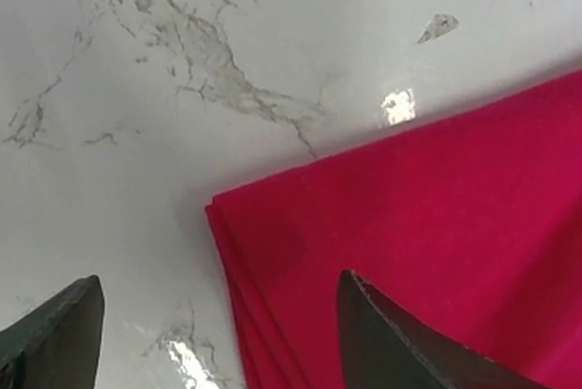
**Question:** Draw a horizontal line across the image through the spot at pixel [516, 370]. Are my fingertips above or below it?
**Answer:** above

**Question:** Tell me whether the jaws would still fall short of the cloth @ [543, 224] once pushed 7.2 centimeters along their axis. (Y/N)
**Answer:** N

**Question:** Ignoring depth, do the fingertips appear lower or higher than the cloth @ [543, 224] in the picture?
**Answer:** lower

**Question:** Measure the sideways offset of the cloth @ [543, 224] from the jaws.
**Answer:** right by 0.095 meters

